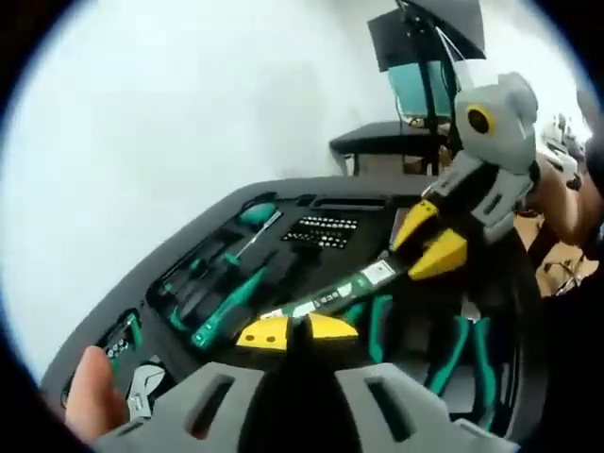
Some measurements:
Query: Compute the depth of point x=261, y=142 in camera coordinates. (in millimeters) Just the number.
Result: 681
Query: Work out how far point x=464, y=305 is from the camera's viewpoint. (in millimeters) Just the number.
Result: 102
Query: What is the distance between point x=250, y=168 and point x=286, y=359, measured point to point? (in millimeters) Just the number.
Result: 671
